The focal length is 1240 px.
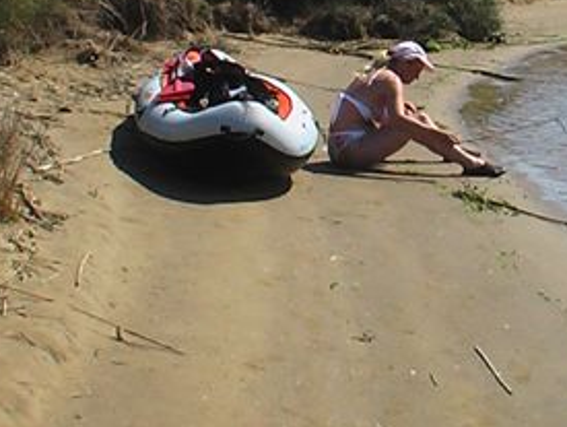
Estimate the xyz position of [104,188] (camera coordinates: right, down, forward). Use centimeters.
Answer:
(-114, -16, 815)

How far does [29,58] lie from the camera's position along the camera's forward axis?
1165 cm

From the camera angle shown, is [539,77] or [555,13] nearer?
[539,77]

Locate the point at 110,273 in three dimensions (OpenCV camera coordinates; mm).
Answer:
(-892, 310, 6591)

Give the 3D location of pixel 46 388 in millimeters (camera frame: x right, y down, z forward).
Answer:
(-961, 716, 5219)

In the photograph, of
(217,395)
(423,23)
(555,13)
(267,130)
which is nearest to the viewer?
(217,395)

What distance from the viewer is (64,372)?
5394mm

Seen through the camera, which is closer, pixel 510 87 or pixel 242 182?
pixel 242 182

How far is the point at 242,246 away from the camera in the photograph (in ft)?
24.5

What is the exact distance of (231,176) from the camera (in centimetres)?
889

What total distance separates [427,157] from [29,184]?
3916mm

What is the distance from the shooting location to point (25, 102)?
33.2 ft

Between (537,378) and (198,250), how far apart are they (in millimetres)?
2292

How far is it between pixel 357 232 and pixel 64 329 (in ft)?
9.04

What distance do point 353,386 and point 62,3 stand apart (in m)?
8.20

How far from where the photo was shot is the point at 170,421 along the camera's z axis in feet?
16.7

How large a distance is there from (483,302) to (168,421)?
7.74 ft

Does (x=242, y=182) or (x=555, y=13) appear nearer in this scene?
(x=242, y=182)

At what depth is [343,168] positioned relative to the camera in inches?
384

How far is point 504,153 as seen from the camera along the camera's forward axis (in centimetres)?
1115

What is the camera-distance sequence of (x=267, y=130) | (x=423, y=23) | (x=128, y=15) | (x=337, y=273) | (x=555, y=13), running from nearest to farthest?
(x=337, y=273), (x=267, y=130), (x=128, y=15), (x=423, y=23), (x=555, y=13)

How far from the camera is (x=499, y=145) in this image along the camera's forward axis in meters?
11.5

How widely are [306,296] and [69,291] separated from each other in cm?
129
